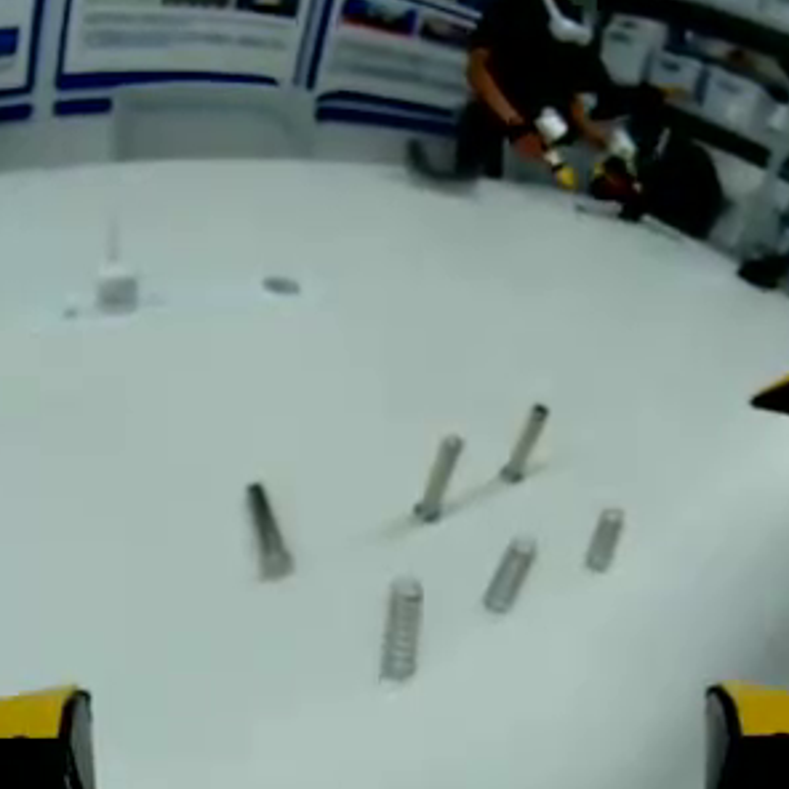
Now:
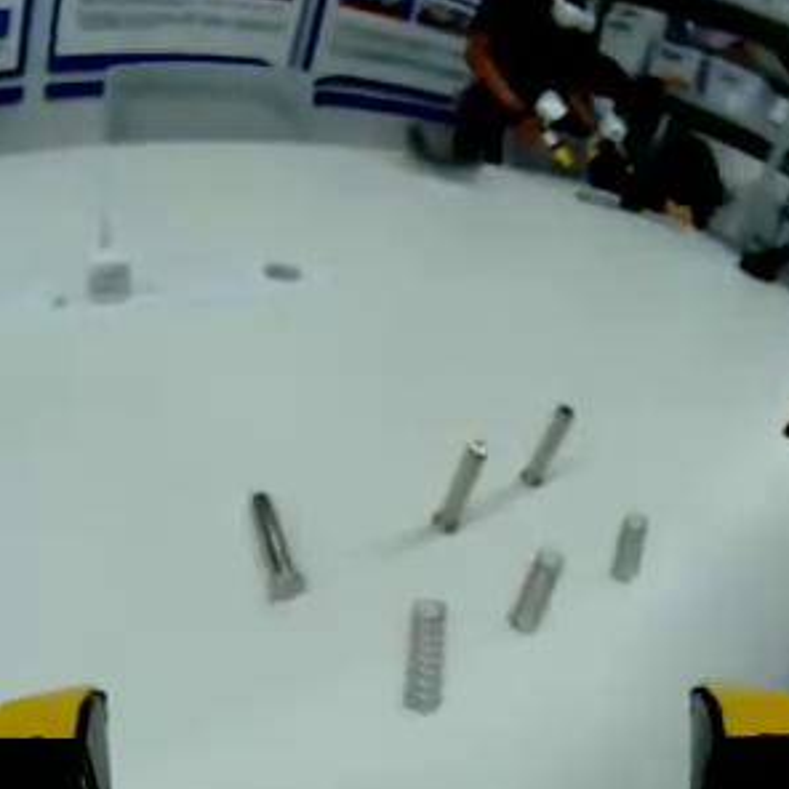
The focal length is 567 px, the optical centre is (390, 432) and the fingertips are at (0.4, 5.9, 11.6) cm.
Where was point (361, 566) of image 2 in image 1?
[344, 551]
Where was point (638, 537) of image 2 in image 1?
[614, 529]
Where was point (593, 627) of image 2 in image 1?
[567, 611]
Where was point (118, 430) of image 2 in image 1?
[124, 429]
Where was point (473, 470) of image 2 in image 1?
[449, 462]
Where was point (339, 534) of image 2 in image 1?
[328, 522]
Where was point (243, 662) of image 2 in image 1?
[232, 637]
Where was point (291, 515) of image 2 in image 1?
[284, 504]
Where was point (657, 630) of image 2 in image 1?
[631, 616]
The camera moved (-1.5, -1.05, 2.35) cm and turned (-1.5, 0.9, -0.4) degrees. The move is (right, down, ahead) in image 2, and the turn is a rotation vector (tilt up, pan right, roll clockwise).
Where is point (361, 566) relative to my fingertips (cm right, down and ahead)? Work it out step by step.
Same point in image 1: (344, 551)
Lens distortion: small
With the camera's turn undone = (344, 551) rotated by (1.5, -0.9, 0.4) degrees = (335, 535)
Parallax in y = 535 - 566 = -31 px
Pixels from centre = 535 - 432 = 103 px
Depth = (focal length * move down - pixels from centre * move ahead) / parallax = (567 * (-1.05) - 103 * 2.35) / (-31) = (-595.35 - 242.05) / (-31) = -837.4 / (-31) = 27.0 cm
Right of the camera = (x - centre x) * depth / focal length = (361 - 390) * 27.0 / 567 = -1.4 cm
Down from the camera = (y - centre y) * depth / focal length = (566 - 432) * 27.0 / 567 = 6.4 cm
Offset = (right, down, depth) - fingertips = (-1.4, 6.4, 27.0) - (0.4, 5.9, 11.6) = (-1.8, 0.5, 15.4) cm
Would the fingertips close on that exact spot? no
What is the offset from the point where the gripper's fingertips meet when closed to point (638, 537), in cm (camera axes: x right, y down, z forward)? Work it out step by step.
Same point in image 1: (614, 529)
Lens distortion: too large to triangulate
Depth by eye ≈ 32.3 cm
Right of the camera ≈ 15.3 cm
Down from the camera ≈ 6.5 cm
Offset = (right, down, depth) - fingertips = (15.3, 6.5, 32.3) - (0.4, 5.9, 11.6) = (14.9, 0.6, 20.7) cm
Would the fingertips close on that exact spot? no
